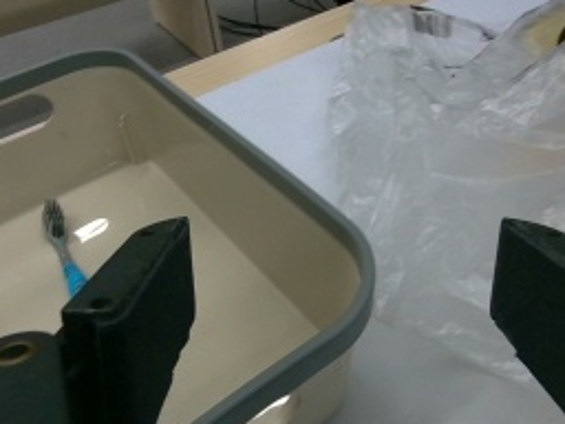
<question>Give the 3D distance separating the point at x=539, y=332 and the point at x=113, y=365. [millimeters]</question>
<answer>70 mm</answer>
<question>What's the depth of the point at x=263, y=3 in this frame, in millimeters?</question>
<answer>2143 mm</answer>
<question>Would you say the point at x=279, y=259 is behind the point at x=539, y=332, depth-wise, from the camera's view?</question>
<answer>yep</answer>
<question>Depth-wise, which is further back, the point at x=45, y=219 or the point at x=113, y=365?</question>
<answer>the point at x=45, y=219</answer>
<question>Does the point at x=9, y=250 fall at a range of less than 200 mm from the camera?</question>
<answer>nope</answer>
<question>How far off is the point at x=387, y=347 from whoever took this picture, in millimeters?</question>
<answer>246 mm</answer>
